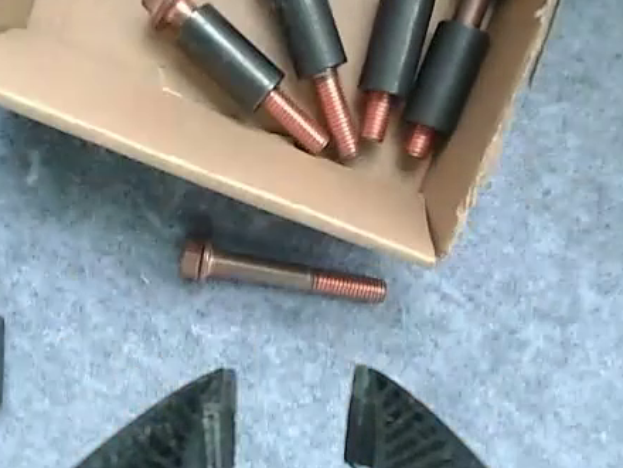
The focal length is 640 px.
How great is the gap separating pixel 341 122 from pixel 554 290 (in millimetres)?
101

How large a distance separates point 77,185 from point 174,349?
2.75 inches

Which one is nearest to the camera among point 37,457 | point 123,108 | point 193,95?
point 123,108

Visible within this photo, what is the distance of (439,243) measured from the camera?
0.191 meters

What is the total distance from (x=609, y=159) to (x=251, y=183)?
13.5 cm

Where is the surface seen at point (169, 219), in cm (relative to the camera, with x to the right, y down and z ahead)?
(-5.2, -0.5, 23.1)

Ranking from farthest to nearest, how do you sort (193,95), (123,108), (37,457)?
(37,457)
(193,95)
(123,108)

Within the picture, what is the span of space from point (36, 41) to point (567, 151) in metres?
0.185

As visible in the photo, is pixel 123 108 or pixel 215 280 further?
pixel 215 280

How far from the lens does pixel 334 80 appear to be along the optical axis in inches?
8.45

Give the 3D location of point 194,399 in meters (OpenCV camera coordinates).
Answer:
(-0.021, 0.029, 0.112)

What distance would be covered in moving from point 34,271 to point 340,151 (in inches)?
4.72

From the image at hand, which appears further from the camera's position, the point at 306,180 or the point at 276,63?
the point at 276,63

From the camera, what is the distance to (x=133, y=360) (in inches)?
9.38

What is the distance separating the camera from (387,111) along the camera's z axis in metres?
0.216

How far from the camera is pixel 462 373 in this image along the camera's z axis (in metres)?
0.243

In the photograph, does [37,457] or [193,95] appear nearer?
[193,95]

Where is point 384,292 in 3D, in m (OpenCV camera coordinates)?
(0.027, 0.021, 0.233)

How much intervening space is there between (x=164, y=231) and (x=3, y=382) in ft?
0.280

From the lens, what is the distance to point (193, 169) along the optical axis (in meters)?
0.177

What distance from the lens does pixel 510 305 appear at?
0.787 feet

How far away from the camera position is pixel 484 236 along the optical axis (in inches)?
9.30

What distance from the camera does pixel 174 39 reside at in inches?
8.68
